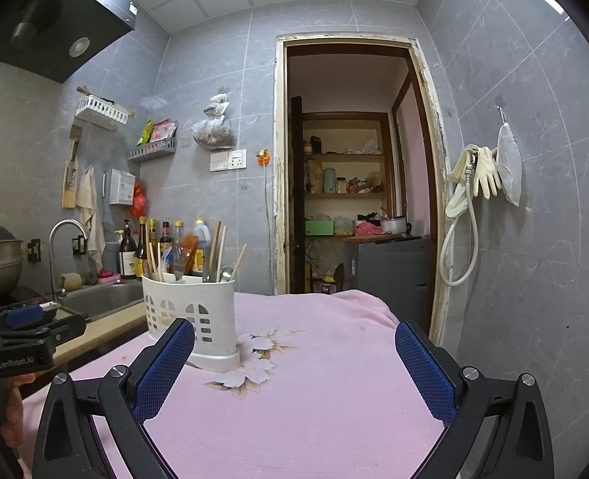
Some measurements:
How far does the caddy at (189,306) lie from the point of view of this shot? [centimeters] Round it. Digits only.
29
What's the depth to the spot at pixel (479,289)? [centimeters] Round it. Digits only.
75
Please report the distance between the lens and the spot at pixel (219,179). [centimeters] Round it. Digits only.
100
